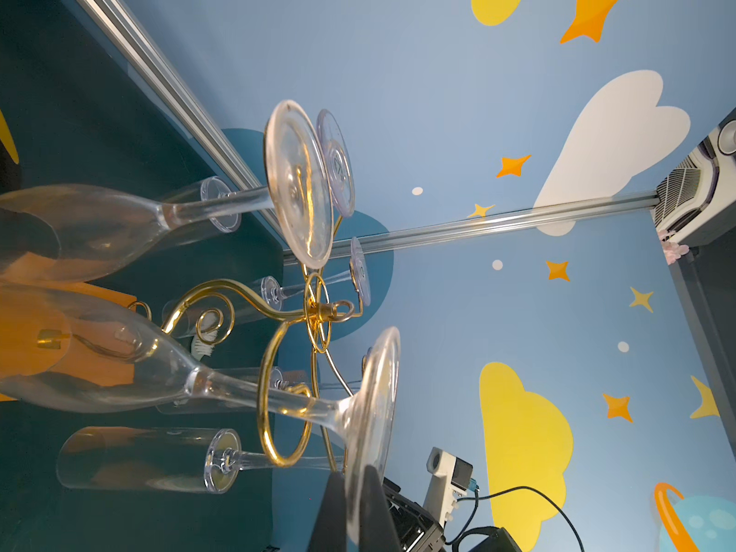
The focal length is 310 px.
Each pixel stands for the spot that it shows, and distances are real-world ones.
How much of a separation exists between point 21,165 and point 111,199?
0.919ft

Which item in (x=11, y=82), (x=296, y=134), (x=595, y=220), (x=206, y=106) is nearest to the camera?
(x=296, y=134)

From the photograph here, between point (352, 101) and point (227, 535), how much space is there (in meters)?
0.749

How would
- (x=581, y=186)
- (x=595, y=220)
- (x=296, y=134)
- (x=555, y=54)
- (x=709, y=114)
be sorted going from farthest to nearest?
(x=595, y=220)
(x=581, y=186)
(x=709, y=114)
(x=555, y=54)
(x=296, y=134)

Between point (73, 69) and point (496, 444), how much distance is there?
92.5cm

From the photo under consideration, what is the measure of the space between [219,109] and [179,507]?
596 mm

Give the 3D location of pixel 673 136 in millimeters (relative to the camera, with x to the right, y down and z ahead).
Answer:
(555, -234, 635)

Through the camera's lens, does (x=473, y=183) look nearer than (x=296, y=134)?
No

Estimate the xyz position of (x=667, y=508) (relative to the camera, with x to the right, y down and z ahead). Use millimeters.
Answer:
(572, 414, 591)

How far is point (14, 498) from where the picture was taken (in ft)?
0.839

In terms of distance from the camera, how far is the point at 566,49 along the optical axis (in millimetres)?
482

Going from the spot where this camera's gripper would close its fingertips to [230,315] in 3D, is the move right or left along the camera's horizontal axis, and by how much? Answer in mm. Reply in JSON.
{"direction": "left", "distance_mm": 112}

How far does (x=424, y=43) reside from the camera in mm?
461

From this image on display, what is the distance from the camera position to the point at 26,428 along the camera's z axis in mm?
274

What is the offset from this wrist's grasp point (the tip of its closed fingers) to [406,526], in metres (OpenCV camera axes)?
(0.048, 0.191, 0.224)

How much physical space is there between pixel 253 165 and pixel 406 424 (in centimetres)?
64.1

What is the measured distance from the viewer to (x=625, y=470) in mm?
624

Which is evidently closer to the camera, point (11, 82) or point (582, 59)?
point (11, 82)

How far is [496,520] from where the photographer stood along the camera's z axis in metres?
0.629

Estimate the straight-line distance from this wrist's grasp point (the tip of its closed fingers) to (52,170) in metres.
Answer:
0.465

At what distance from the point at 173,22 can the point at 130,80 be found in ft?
0.387

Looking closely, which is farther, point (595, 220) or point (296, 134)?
point (595, 220)

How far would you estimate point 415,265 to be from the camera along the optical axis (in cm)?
86.9

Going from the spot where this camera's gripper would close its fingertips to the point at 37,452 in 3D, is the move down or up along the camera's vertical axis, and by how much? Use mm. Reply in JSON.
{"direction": "down", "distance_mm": 106}

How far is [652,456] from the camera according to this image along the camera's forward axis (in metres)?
0.624

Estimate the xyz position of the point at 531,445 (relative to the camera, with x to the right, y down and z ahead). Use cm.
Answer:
(35.2, 34.7, 66.7)

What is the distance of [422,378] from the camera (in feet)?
2.496
